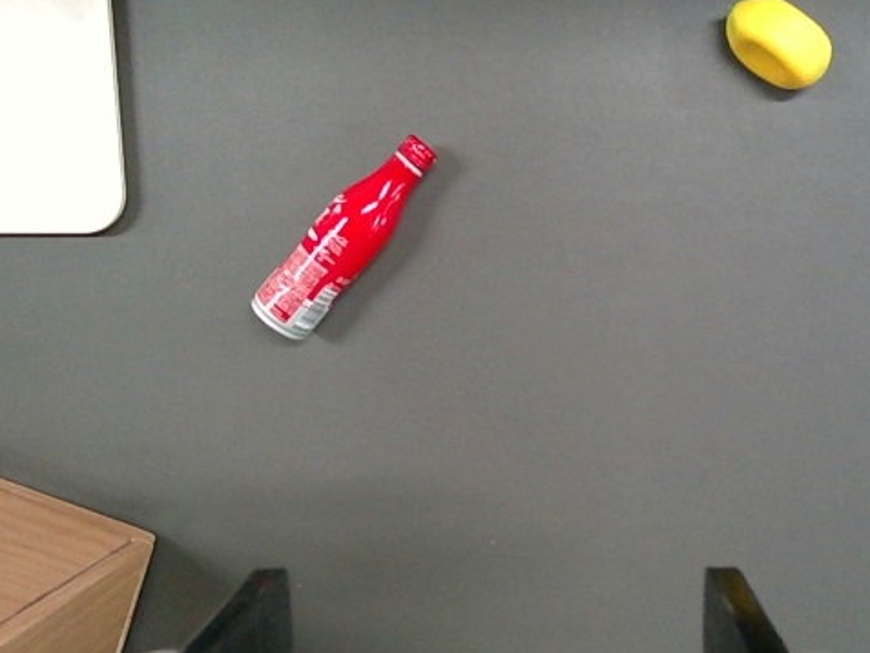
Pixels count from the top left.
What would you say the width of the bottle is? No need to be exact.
0.05 m
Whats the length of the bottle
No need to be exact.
0.19 m
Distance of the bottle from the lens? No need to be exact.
0.54 m
